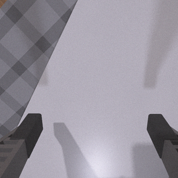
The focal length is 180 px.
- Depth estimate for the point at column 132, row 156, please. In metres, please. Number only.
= 0.146
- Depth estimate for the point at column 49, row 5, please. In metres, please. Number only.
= 0.111
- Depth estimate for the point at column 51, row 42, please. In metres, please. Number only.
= 0.119
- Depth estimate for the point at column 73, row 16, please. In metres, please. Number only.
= 0.111
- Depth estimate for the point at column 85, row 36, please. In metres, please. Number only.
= 0.114
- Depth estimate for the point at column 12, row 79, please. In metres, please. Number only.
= 0.130
